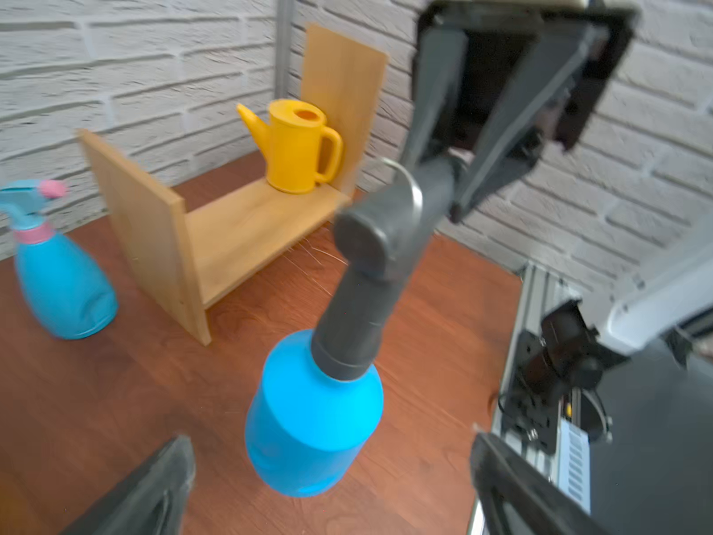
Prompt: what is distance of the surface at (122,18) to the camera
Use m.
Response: It's 0.442 m away.

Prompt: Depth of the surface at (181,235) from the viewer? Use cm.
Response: That's 28.0 cm.

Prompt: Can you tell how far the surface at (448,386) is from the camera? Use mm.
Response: I'd estimate 463 mm.

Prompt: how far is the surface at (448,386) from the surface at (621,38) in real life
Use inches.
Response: Best guess: 16.2 in.

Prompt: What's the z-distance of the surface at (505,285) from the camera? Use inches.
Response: About 26.1 in from the camera.

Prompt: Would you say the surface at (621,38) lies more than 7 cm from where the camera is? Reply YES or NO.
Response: YES

